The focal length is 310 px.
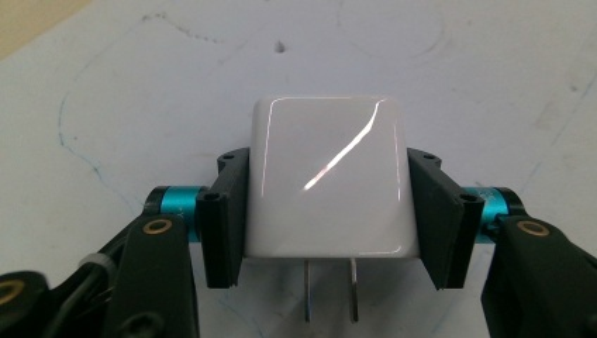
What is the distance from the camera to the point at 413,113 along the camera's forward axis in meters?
0.130

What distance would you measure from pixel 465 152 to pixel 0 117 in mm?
198

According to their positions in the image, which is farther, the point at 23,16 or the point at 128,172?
the point at 23,16

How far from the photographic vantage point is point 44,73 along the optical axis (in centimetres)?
14.1

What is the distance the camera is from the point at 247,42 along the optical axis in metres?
0.146

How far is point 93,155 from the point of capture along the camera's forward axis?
0.125 m

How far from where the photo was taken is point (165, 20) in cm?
15.2

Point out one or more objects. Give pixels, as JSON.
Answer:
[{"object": "white charger plug", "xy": [324, 175]}]

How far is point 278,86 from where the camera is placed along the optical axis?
13.6cm

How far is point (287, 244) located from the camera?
7.4cm

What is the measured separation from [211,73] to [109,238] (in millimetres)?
80

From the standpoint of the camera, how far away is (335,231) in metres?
0.074

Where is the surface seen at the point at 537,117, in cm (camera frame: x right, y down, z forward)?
(10.1, -2.2, 12.9)

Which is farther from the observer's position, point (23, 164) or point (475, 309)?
point (23, 164)

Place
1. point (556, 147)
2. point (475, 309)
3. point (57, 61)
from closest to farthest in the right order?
point (475, 309) < point (556, 147) < point (57, 61)

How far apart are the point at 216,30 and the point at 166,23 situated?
0.026 meters

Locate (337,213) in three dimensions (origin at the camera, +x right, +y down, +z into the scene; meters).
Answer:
(0.009, 0.011, 0.075)
